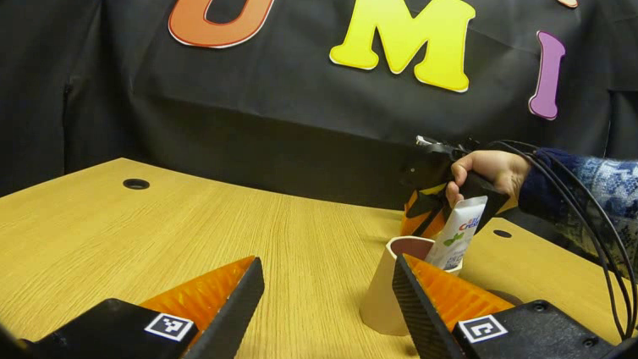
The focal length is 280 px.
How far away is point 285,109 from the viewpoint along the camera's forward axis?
548 mm

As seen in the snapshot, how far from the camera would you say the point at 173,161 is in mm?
574

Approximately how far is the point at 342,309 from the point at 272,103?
0.461 metres

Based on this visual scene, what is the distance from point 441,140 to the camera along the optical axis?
1.886 feet

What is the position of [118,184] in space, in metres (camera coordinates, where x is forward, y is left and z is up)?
(0.409, 0.379, -0.021)

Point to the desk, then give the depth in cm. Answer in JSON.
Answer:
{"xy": [135, 240], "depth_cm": 26.9}

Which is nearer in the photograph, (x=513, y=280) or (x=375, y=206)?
(x=513, y=280)

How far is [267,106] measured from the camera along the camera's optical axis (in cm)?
54.5

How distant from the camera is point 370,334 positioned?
211 millimetres

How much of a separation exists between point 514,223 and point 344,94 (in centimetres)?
65.9

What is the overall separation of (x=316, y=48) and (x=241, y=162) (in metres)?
0.328

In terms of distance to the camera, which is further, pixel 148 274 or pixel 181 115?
pixel 181 115

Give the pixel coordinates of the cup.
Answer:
(388, 291)

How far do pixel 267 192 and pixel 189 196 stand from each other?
18.3 cm

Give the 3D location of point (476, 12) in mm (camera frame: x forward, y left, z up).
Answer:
(494, -417, 492)

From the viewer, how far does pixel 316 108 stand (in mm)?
550

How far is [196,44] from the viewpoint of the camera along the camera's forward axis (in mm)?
499

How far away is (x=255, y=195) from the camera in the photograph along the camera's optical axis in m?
0.563

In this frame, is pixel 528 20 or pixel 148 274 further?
pixel 528 20
